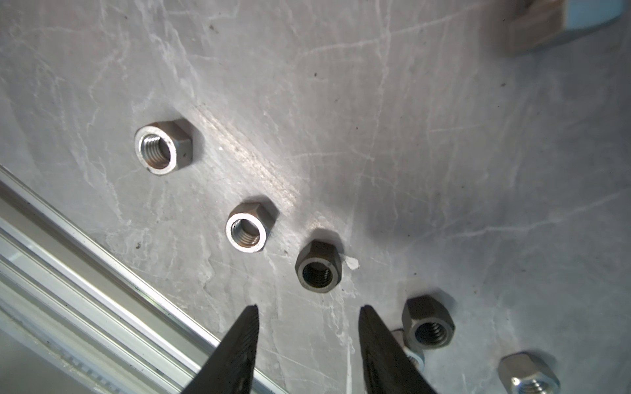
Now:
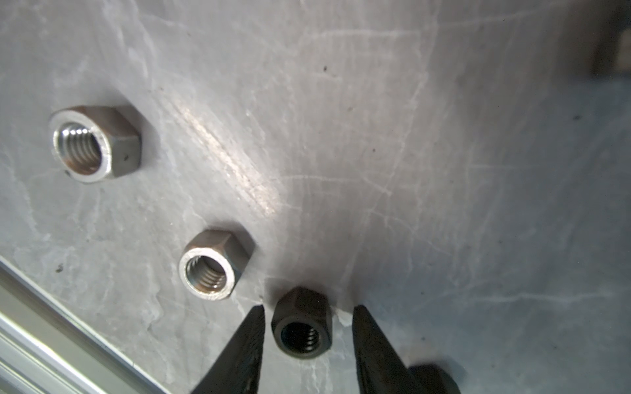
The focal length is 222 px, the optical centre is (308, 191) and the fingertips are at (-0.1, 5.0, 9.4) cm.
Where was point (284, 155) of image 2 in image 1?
[293, 140]
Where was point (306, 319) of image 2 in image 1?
[320, 259]
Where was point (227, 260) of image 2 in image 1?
[260, 220]
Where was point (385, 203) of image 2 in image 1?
[370, 167]
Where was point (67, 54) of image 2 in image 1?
[140, 89]
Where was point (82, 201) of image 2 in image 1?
[153, 192]
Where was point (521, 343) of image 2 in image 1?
[494, 269]
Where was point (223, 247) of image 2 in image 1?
[255, 211]
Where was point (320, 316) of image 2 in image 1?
[331, 258]
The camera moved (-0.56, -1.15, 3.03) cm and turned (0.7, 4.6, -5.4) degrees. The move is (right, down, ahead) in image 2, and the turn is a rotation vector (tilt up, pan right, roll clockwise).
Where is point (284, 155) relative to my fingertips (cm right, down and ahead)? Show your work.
In image 1: (293, 140)
Lens distortion: small, but non-square pixels can throw off triangulation
Depth: about 8.1 cm
Right of the camera = (x - centre x) * depth / focal length = (284 - 308) * 8.1 / 222 = -0.9 cm
Down from the camera = (y - centre y) * depth / focal length = (155 - 191) * 8.1 / 222 = -1.3 cm
From the fingertips = (right, down, depth) - fingertips = (-0.9, -1.3, 8.1) - (-0.1, 5.0, 9.4) = (-0.8, -6.3, -1.3) cm
Would the fingertips close on that exact spot? no
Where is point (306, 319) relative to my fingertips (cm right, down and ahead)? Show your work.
In image 1: (320, 259)
Lens distortion: small
Without the rotation = (320, 259) rotated by (-0.7, -4.6, 5.4) degrees = (296, 262)
Shift in y = 262 - 319 = -57 px
Pixels from centre = 262 - 191 = 71 px
Depth = (focal length * move down - pixels from centre * move ahead) / shift = (222 * (-1.15) - 71 * 3.03) / (-57) = (-255.3 - 215.13) / (-57) = -470.43 / (-57) = 8.3 cm
Right of the camera: about -0.1 cm
Down from the camera: about 4.5 cm
From the fingertips = (right, down, depth) - fingertips = (-0.1, 4.5, 8.3) - (-0.1, 5.0, 9.4) = (0.0, -0.5, -1.1) cm
Would the fingertips close on that exact spot? maybe
